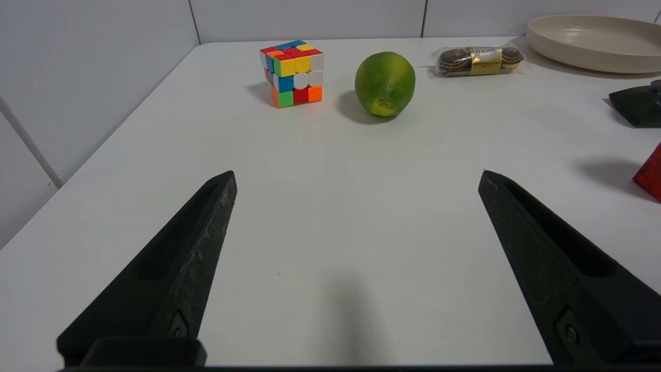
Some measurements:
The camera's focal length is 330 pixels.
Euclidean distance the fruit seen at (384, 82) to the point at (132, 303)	30.8 centimetres.
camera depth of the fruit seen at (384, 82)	33.2 centimetres.
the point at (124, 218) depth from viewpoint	26.4 centimetres.
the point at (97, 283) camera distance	21.8 centimetres.
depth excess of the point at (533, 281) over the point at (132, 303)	2.2 centimetres.
